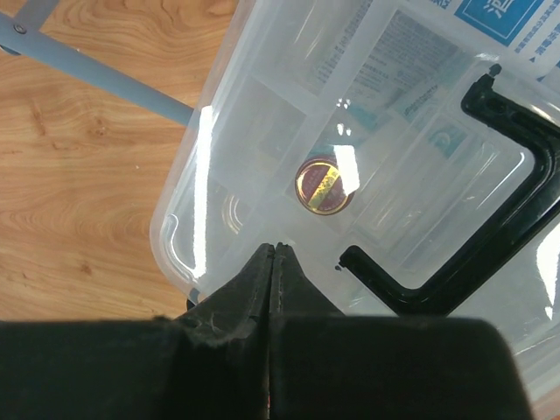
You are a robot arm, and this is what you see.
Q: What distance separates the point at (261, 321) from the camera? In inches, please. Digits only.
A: 3.1
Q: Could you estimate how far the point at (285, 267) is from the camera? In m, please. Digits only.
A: 0.115
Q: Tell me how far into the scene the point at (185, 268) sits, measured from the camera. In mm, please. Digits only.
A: 188
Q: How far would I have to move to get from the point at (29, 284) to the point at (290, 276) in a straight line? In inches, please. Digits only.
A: 20.7
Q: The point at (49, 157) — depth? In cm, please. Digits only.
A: 40.9
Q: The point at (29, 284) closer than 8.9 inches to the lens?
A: no
